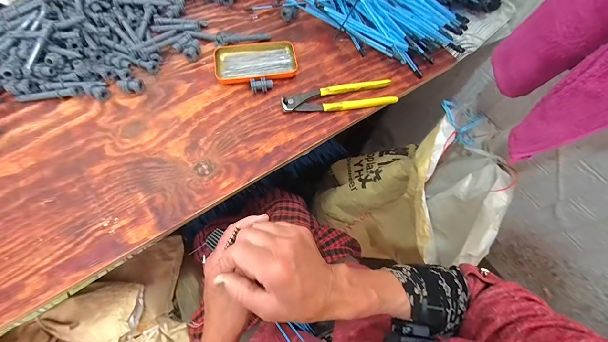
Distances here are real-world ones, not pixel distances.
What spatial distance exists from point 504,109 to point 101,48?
932mm

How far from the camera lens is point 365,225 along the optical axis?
0.943 meters

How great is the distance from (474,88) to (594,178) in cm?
35.9

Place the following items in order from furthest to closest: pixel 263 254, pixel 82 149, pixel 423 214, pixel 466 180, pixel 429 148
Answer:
pixel 466 180, pixel 429 148, pixel 423 214, pixel 82 149, pixel 263 254

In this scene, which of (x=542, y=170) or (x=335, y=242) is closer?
(x=335, y=242)

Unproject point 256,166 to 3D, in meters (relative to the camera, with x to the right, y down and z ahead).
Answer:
(-0.075, -0.006, 0.424)

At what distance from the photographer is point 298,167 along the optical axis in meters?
1.039

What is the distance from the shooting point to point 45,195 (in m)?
0.392

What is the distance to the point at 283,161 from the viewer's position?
43.1 centimetres

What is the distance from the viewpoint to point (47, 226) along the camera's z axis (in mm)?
374

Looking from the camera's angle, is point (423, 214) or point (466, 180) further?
point (466, 180)

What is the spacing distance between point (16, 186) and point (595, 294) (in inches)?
56.99

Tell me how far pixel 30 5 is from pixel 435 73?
756 mm

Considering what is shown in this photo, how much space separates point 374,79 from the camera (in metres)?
0.501

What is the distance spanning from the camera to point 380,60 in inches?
20.65

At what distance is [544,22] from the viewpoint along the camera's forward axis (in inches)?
15.61

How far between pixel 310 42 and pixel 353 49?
0.292 ft

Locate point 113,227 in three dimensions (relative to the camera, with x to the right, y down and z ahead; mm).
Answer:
(-268, 79, 376)

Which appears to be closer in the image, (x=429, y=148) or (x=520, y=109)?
(x=429, y=148)

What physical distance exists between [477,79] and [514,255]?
2.284ft

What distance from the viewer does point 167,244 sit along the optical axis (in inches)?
27.98

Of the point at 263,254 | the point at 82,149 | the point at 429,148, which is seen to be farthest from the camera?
the point at 429,148

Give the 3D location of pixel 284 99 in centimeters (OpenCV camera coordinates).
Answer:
(-3.3, -12.3, 46.0)
